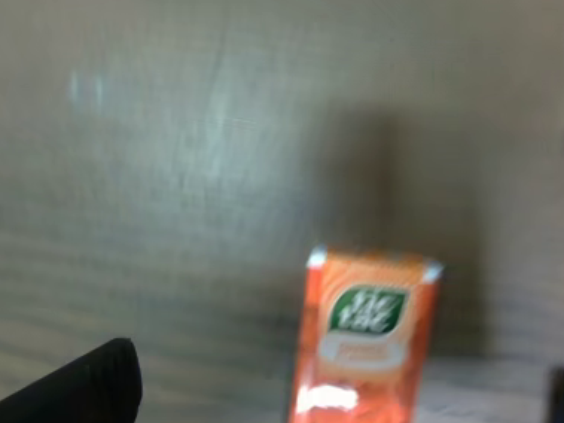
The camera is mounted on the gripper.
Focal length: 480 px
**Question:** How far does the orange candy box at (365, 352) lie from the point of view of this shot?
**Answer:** 138 mm

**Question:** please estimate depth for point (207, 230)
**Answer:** 152 mm

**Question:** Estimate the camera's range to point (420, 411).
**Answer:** 151 mm

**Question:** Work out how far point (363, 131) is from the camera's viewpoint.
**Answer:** 145 mm

